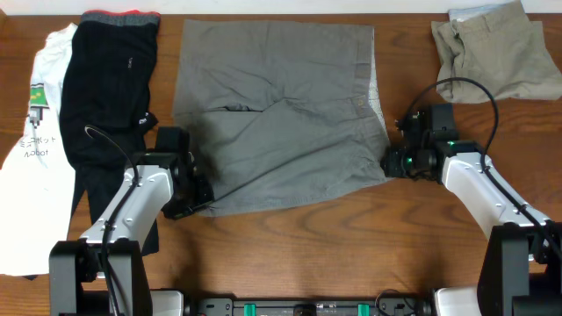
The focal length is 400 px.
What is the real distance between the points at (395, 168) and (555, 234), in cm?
35.7
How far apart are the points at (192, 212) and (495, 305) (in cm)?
54.5
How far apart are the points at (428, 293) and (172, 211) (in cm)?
50.0
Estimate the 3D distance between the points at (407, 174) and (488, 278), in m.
0.352
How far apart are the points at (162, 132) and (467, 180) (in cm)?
50.0
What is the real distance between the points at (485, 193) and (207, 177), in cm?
49.9
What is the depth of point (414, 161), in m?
0.755
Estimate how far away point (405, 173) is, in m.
0.805
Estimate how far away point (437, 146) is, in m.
0.636
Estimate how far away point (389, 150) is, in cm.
80.6
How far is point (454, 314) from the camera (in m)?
0.623
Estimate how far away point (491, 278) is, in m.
0.464
